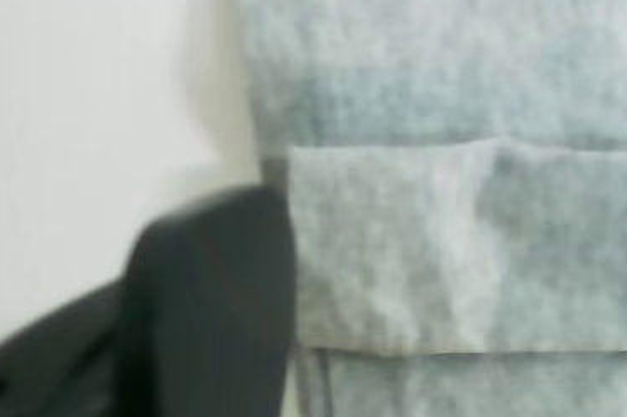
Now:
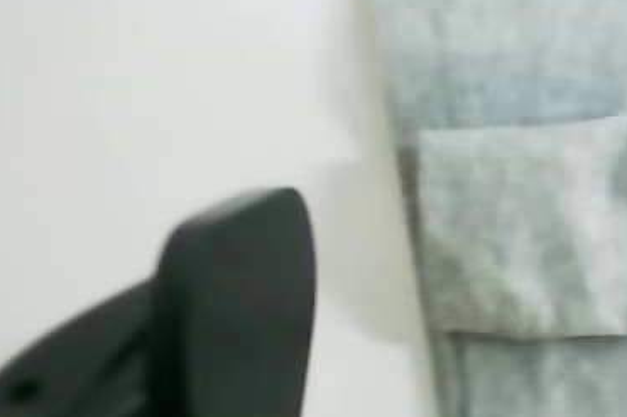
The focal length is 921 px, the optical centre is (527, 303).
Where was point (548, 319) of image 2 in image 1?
[413, 339]
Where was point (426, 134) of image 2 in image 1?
[295, 151]
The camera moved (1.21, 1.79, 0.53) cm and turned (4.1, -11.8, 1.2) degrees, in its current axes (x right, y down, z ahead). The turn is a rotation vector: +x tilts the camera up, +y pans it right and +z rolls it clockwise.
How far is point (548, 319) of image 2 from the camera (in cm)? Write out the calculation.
In image 1: (413, 339)
Lens distortion: small
Without the rotation = (413, 339) rotated by (-4.1, 11.8, -1.2) degrees = (605, 406)
Parallax in y = 406 - 319 = 87 px
Pixels from centre = 406 - 303 = 103 px
Depth = (focal length × move down - pixels from centre × move ahead) / parallax = (921 × 1.79 - 103 × 0.53) / 87 = (1648.59 - 54.59) / 87 = 1594 / 87 = 18.3 cm
